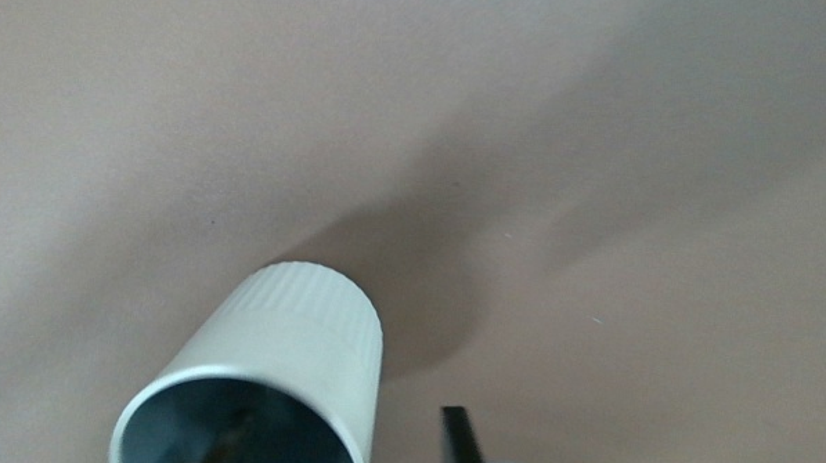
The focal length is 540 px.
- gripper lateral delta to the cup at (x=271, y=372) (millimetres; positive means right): -21
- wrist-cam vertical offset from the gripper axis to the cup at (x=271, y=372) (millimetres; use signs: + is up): 25
